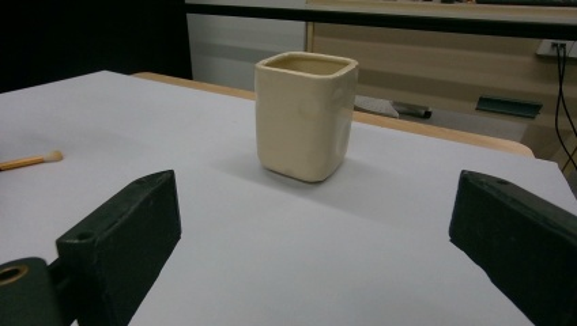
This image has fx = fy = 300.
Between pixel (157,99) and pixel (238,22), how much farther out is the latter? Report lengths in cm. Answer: Roughly 110.9 centimetres farther from the camera.
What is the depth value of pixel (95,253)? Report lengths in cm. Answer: Somewhere near 5.6 centimetres.
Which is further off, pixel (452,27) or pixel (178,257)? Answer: Pixel (452,27) is further away.
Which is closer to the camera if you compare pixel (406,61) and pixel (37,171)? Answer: Pixel (37,171) is the nearer one.
